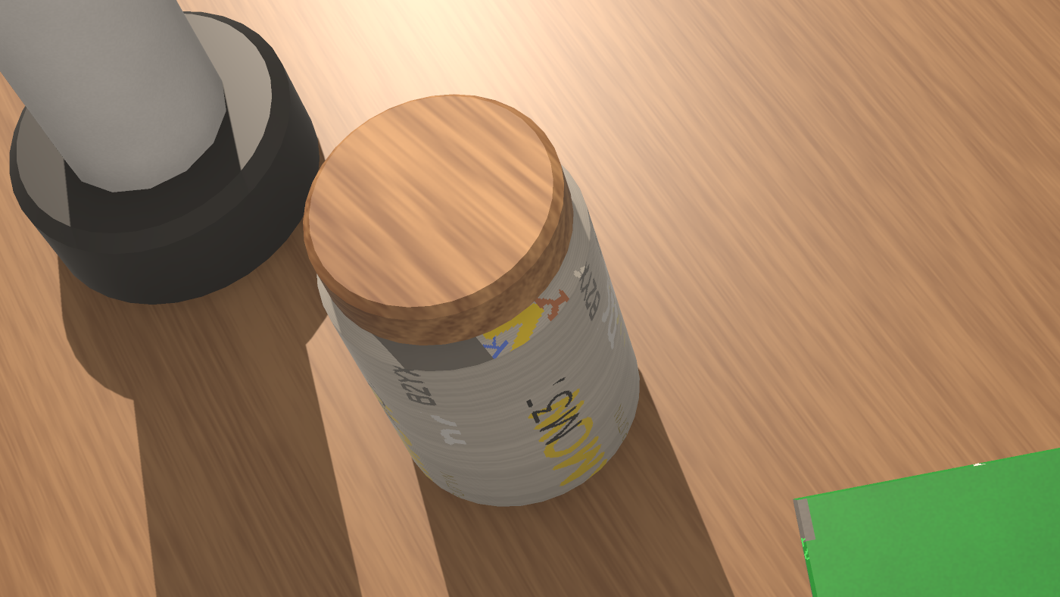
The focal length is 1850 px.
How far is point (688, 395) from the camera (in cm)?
47.5
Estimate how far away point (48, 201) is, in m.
0.505
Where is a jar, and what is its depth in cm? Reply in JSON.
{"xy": [474, 298], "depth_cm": 38.7}
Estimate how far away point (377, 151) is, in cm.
41.1
